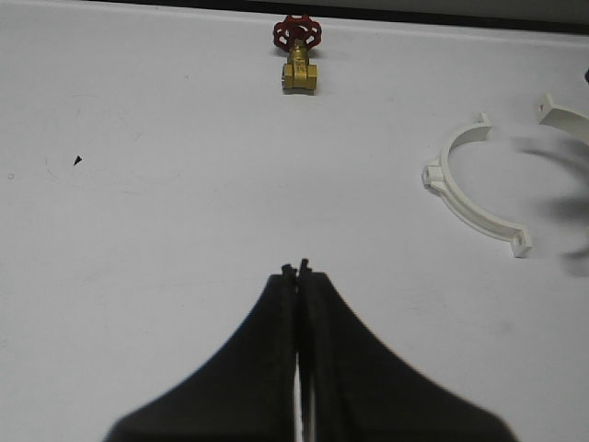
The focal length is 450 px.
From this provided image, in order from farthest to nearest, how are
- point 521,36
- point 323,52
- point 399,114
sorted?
1. point 521,36
2. point 323,52
3. point 399,114

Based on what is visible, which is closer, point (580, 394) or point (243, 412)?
point (243, 412)

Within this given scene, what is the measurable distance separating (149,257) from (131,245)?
0.060 feet

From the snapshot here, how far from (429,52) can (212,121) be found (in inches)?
10.70

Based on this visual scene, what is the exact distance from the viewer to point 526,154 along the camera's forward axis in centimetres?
45.2

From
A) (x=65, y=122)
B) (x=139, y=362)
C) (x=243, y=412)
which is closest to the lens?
(x=243, y=412)

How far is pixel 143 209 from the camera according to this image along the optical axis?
0.37 m

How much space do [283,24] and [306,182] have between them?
0.590 ft

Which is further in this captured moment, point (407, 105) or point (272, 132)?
point (407, 105)

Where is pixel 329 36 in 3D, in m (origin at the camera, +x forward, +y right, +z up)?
(0.527, 0.039, 0.191)

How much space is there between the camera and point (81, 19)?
1.628 feet

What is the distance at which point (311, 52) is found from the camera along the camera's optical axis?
0.51m

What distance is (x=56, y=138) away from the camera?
40.2 centimetres

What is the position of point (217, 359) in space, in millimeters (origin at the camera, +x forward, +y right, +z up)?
(80, -14, -28)

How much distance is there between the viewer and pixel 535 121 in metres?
0.48

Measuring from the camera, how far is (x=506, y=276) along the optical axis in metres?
0.37

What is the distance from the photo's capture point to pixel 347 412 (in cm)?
6.4

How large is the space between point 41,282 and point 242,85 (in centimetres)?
25.9

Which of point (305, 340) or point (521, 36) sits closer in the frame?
point (305, 340)

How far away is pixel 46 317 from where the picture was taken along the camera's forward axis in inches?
12.45

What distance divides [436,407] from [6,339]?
0.33 metres

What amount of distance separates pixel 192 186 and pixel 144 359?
14.6 centimetres

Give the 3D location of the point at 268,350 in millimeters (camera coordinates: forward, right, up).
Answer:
(83, -5, -28)
